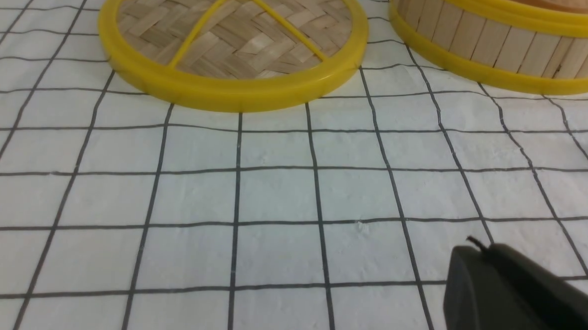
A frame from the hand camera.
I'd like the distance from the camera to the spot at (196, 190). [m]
0.264 metres

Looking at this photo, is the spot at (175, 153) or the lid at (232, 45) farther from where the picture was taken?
The lid at (232, 45)

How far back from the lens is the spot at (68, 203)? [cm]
25.2 centimetres

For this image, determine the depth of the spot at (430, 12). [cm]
36.2 centimetres

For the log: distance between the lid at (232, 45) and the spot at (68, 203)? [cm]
15.4 centimetres

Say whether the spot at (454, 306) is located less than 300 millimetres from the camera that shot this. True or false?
True

